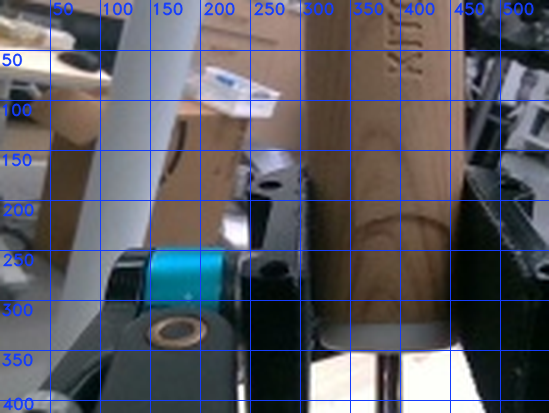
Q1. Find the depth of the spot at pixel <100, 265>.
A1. 0.20 m.

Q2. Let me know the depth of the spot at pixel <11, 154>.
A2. 2.70 m.

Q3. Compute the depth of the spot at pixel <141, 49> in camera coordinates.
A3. 0.18 m.

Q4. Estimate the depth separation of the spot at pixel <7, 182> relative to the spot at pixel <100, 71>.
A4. 0.79 m.

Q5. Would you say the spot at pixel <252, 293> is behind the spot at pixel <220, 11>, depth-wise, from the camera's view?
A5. Nope.

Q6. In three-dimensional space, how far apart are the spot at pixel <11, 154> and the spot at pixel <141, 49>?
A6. 2.70 m.

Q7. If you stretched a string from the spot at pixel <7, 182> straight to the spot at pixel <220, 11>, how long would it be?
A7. 1.15 m.

